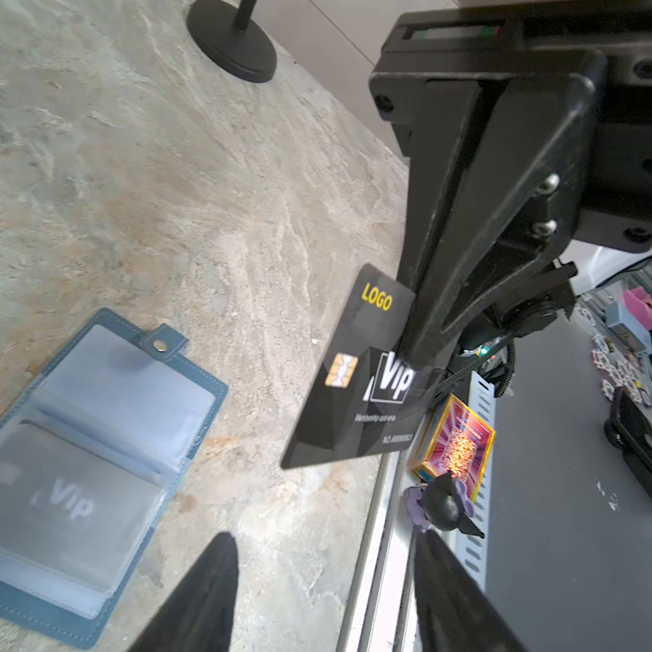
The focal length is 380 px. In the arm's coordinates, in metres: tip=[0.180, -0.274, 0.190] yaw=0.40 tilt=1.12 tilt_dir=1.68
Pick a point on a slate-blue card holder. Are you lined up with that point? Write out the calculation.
Slate-blue card holder: at (176, 394)
Going straight down, the gripper lands at: (163, 580)
Offset right in the picture ≈ -0.016 m (measured parallel to the ground, though from here the point appears right of the landing spot)
Offset up in the picture ≈ 0.103 m
Picture right, in the arm's axes = (cos(yaw), sin(yaw)) = (cos(0.40), sin(0.40)) = (0.921, 0.389)
Picture up, in the arm's axes = (-sin(yaw), cos(yaw)) = (-0.389, 0.921)
Move = offset right * picture right + offset up * picture up = -0.016 * (0.921, 0.389) + 0.103 * (-0.389, 0.921) = (-0.055, 0.089) m
New position = tip + move = (0.180, -0.274) + (-0.055, 0.089) = (0.125, -0.185) m
Length of the move = sqrt((-0.055)^2 + 0.089^2) = 0.105 m
Lined up (within 0.02 m)? 0.105 >= 0.02, so no
